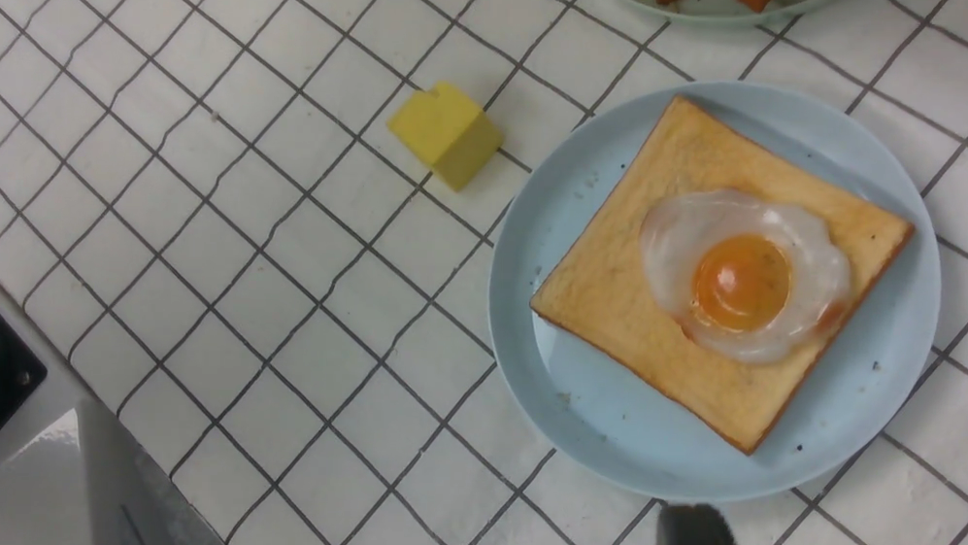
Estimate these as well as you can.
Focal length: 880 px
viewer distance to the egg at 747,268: 0.36 m.
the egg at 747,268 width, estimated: 0.09 m.
